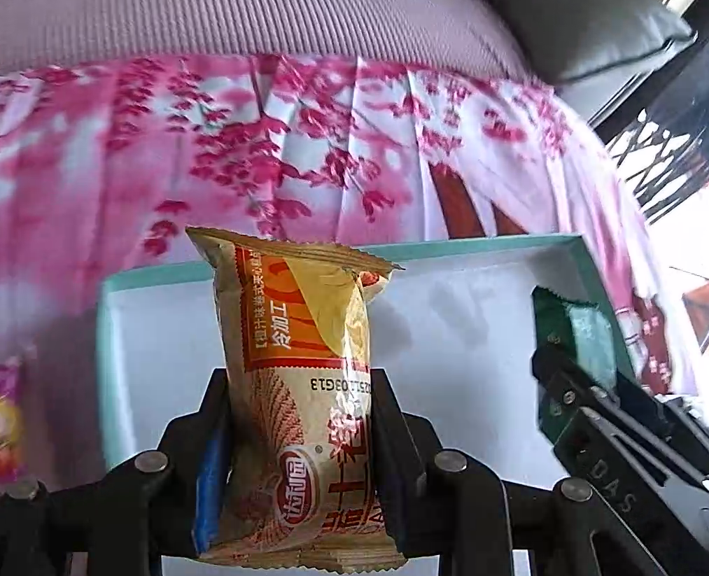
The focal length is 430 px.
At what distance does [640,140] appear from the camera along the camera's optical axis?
3.589ft

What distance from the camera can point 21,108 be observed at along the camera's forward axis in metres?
0.186

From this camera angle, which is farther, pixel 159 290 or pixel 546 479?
pixel 546 479

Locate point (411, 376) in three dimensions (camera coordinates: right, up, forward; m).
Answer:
(0.029, -0.044, 0.210)

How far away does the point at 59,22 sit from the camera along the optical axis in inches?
8.61

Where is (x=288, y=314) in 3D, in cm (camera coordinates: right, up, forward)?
(-1.5, -0.6, 9.6)

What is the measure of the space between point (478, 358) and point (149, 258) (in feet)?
0.585

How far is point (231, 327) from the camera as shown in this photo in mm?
98

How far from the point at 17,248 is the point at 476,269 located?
25.2 cm

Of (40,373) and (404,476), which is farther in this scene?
(40,373)

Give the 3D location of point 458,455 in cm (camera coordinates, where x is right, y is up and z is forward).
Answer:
(2.1, -3.3, 8.0)

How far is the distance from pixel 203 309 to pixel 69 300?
0.063 meters

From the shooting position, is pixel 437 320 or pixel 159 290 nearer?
pixel 159 290

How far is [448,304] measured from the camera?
0.236m

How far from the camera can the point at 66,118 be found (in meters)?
0.194

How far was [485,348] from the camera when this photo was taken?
0.234 meters

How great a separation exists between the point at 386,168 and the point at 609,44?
41.3cm

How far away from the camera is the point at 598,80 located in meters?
0.454

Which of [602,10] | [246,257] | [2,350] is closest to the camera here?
[246,257]

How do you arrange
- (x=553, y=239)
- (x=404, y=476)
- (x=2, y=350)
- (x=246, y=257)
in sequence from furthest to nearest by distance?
(x=553, y=239) → (x=2, y=350) → (x=246, y=257) → (x=404, y=476)

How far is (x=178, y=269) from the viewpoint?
0.160 metres

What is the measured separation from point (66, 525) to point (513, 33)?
0.593m

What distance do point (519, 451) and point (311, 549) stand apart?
0.543 feet
